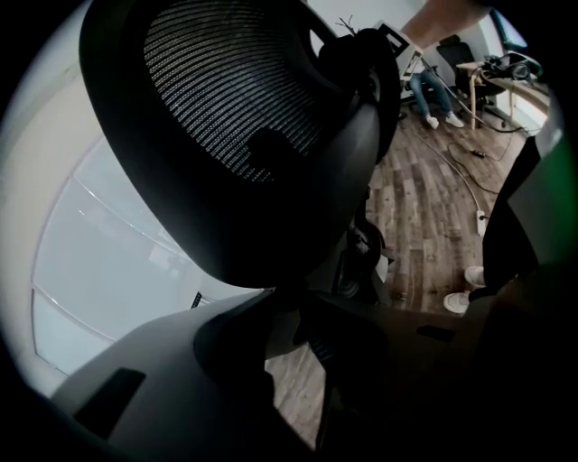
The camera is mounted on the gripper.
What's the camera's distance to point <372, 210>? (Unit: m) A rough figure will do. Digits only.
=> 1.21
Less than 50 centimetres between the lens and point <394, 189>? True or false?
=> false
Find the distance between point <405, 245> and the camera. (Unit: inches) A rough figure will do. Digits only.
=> 34
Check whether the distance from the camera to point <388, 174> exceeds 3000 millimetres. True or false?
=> false
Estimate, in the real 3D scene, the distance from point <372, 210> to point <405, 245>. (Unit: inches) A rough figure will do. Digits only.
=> 18
